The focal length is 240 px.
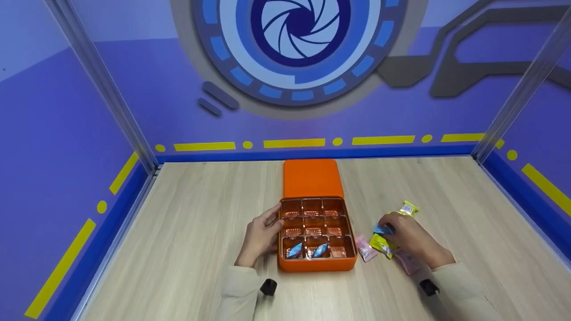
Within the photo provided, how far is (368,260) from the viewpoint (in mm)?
584

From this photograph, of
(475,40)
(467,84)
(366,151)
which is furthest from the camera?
(366,151)

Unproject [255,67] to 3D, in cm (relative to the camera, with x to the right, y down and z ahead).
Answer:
(-7.6, -25.0, 66.3)

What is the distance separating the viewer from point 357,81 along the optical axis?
69.5 cm

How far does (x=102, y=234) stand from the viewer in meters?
0.66

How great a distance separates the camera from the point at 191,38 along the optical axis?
23.97 inches

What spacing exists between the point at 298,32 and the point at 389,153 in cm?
53.7

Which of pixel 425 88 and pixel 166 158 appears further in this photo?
pixel 166 158

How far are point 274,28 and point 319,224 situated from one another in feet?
1.72

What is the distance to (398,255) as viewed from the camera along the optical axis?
58.0 cm

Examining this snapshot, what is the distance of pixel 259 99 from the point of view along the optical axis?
0.73 meters

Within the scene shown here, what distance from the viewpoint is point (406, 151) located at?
863 mm

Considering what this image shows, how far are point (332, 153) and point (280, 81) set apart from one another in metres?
0.33

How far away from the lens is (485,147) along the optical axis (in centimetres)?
83.2

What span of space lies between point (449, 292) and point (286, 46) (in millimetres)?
647

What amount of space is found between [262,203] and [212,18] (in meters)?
0.52

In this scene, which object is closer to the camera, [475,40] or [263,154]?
[475,40]

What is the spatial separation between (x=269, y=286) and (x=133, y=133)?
2.098 feet

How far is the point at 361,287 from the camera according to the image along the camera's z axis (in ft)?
1.77

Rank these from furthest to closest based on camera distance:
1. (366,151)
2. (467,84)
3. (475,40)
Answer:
1. (366,151)
2. (467,84)
3. (475,40)

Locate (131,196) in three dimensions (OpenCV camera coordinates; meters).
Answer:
(-0.508, 0.136, 0.799)

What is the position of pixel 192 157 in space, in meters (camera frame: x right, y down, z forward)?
(-0.331, 0.006, 0.869)
